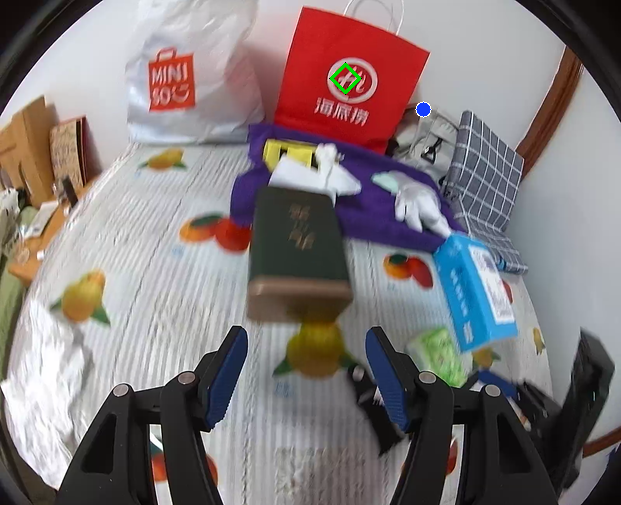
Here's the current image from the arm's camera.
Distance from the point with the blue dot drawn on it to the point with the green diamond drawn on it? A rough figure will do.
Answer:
7 inches
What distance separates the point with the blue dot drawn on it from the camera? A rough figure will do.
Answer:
14 inches
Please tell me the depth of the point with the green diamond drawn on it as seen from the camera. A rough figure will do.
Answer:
12 inches
